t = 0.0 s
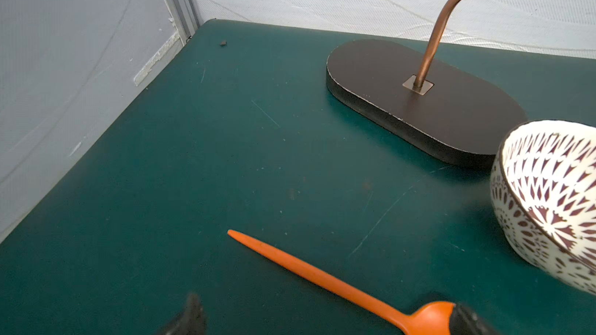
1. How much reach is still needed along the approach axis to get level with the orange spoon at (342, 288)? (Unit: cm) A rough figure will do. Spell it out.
five centimetres
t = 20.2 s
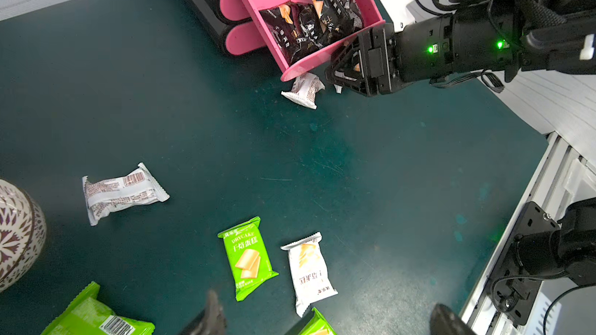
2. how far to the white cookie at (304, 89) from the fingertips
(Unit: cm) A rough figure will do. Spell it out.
thirty-four centimetres
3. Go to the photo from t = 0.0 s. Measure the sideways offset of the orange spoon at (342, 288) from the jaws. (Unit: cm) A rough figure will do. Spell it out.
right by one centimetre
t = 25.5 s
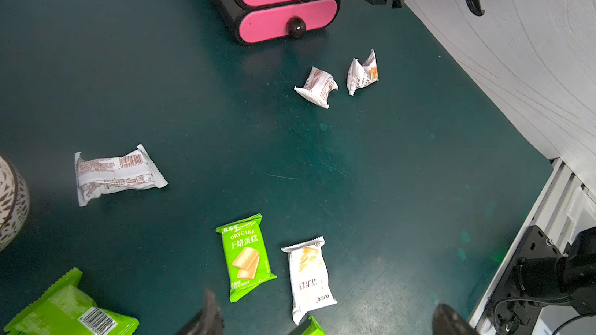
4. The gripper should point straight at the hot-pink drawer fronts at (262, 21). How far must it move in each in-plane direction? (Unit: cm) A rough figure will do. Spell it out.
left by ten centimetres, up by twelve centimetres
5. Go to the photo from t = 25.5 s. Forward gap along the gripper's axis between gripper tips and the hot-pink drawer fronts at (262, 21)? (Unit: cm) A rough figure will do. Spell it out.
thirty-six centimetres
